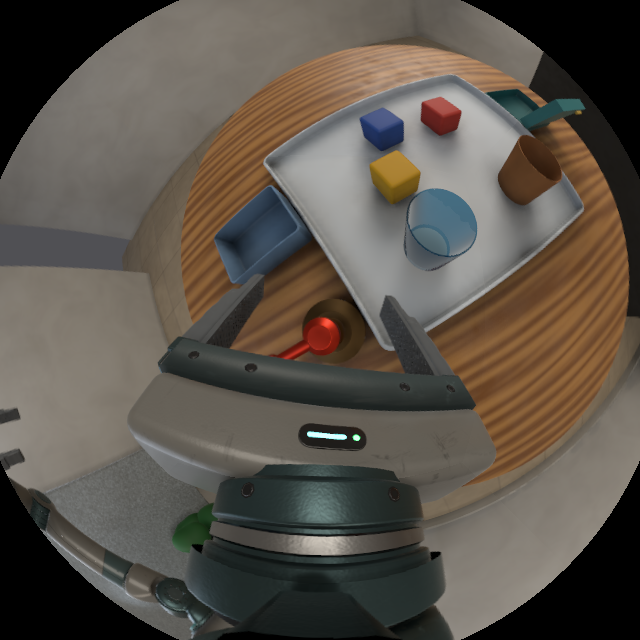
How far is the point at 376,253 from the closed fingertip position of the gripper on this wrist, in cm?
11.2

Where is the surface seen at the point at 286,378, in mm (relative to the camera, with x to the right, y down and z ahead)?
(-12, 20, 70)

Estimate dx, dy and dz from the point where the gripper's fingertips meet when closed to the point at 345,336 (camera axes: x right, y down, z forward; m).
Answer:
(0.029, 0.046, 0.069)

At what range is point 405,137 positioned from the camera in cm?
23.1

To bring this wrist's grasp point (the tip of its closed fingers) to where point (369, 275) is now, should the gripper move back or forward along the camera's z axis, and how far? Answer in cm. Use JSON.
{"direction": "forward", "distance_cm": 6.3}

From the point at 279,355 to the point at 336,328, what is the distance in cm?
8.0

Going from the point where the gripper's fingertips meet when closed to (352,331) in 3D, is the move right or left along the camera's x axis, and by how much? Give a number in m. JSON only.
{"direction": "right", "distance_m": 0.038}

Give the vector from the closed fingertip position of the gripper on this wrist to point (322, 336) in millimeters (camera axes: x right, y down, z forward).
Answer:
(-1, 43, 25)

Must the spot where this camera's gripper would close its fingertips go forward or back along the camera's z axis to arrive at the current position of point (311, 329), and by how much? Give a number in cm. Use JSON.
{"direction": "forward", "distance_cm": 2.8}

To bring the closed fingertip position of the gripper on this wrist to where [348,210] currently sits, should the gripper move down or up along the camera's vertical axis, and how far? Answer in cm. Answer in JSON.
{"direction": "up", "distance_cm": 13.2}

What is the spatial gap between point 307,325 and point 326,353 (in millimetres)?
39

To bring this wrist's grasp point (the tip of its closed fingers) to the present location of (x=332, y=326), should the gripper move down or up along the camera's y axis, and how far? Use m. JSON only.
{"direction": "down", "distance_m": 0.032}

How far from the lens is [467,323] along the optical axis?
0.236 m

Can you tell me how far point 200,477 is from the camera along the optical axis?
0.150 feet

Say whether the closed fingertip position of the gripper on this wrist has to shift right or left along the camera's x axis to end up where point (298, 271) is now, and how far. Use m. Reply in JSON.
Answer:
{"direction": "left", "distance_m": 0.036}

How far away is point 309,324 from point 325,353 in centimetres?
3.8

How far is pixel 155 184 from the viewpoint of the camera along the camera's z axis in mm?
1430

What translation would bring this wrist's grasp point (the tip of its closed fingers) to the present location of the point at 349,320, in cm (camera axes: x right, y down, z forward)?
(3.4, 2.5, 6.6)

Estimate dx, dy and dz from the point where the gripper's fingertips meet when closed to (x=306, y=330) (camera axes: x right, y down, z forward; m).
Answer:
(-0.019, 0.036, 0.033)

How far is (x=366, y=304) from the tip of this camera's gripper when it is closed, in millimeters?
87
